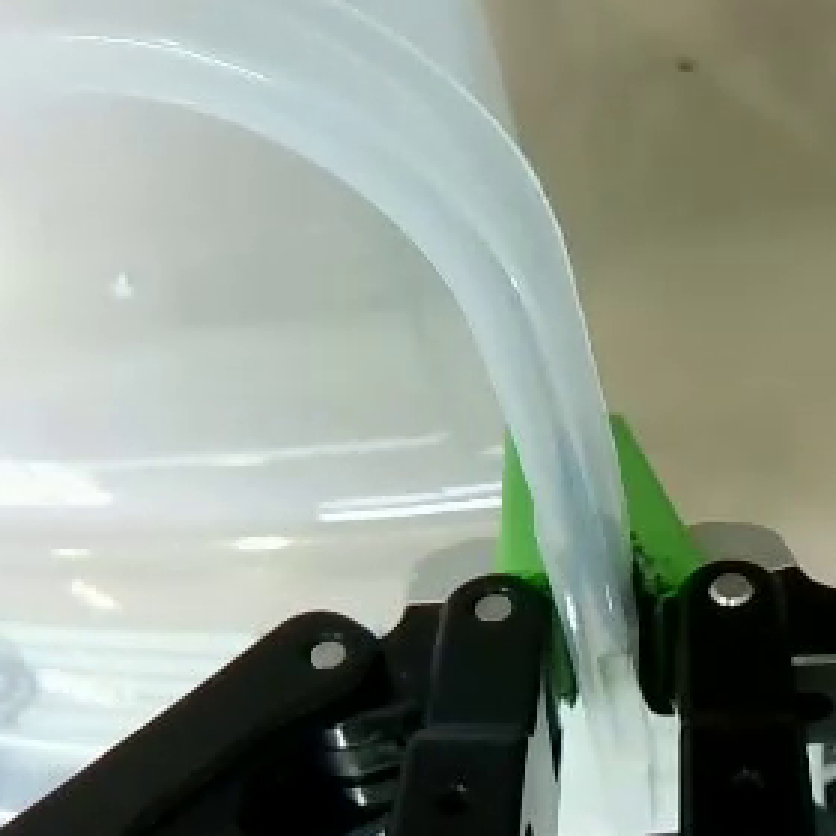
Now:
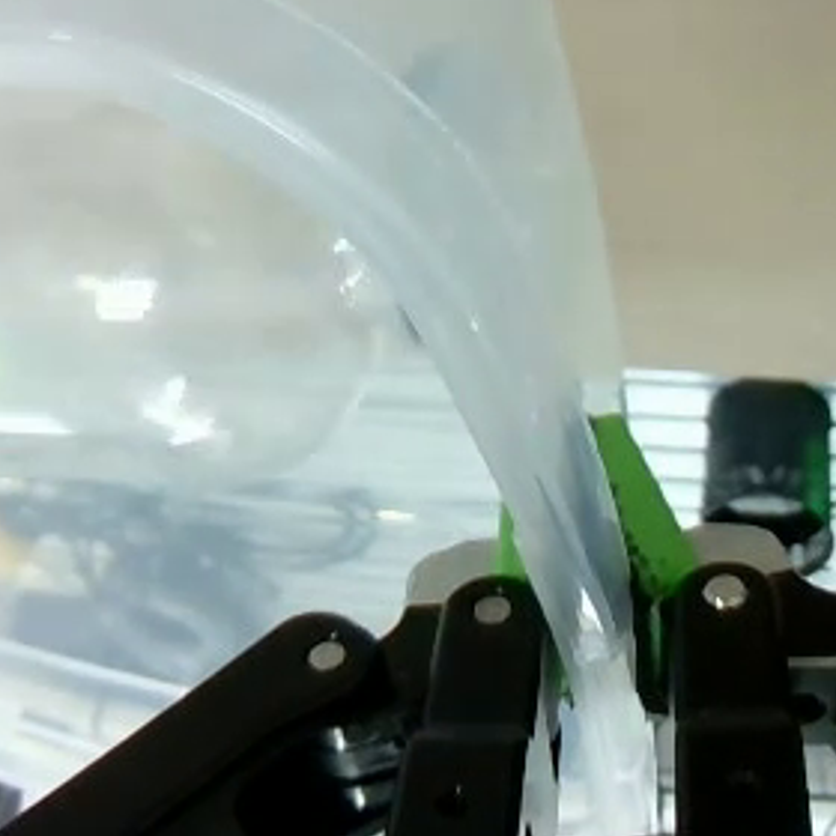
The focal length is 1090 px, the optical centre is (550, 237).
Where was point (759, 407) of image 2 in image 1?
hidden
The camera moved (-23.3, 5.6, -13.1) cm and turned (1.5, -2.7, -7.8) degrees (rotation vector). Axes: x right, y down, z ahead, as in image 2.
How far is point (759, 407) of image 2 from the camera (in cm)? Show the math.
In image 1: hidden, so can't triangulate
Depth ≈ 63.6 cm
